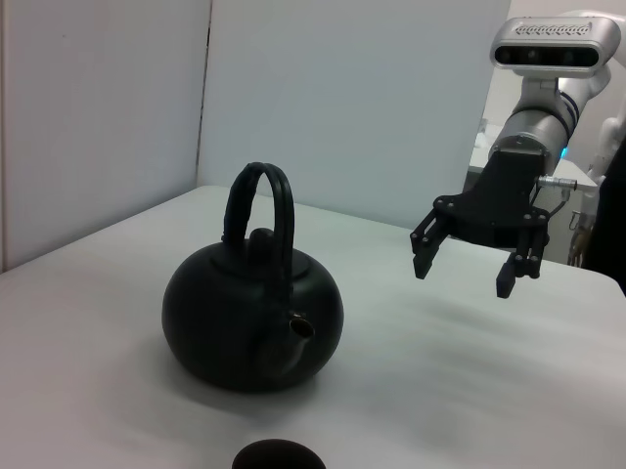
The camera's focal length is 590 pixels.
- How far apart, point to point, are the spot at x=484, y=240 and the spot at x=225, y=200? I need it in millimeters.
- 479 millimeters
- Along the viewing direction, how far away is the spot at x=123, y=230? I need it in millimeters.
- 695 millimeters
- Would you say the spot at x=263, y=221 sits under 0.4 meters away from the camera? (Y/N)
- N
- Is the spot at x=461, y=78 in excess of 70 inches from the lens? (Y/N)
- N
